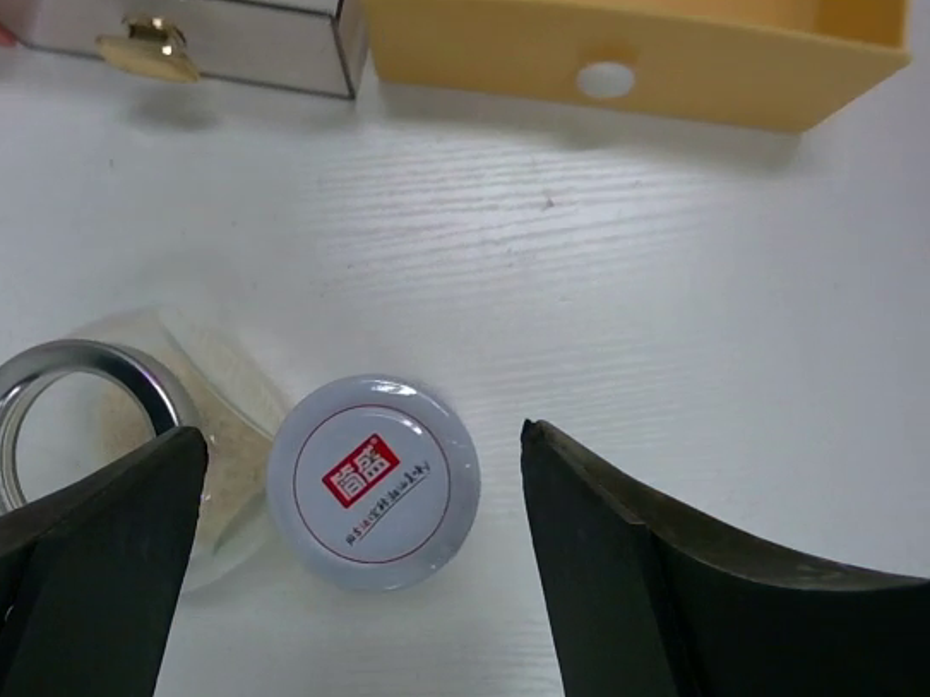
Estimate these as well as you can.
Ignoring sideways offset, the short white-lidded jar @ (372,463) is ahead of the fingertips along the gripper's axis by 17 millimetres.
